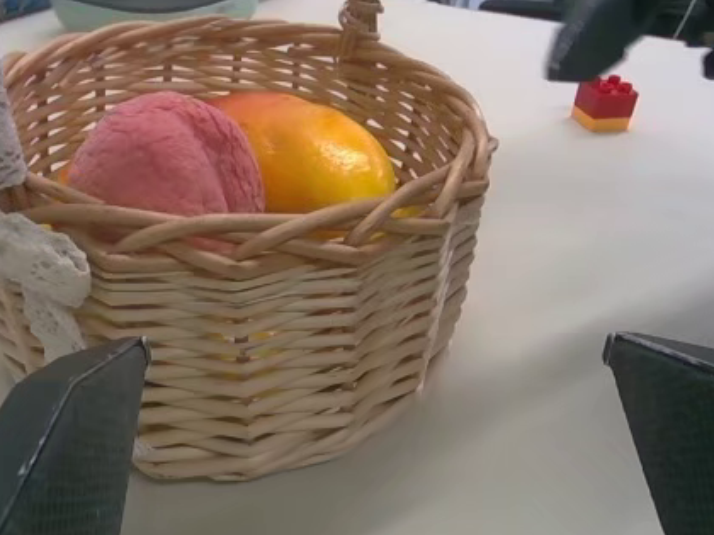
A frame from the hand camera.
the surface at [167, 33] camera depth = 30 cm
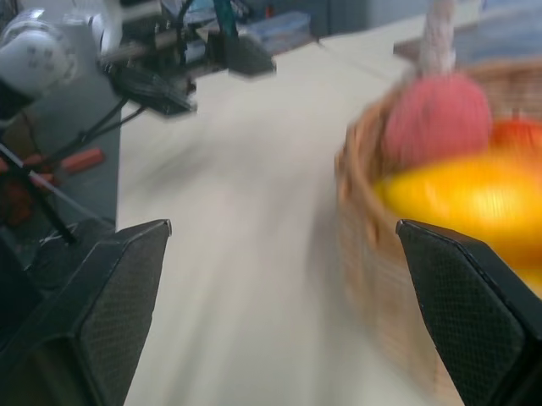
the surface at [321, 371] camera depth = 19 cm
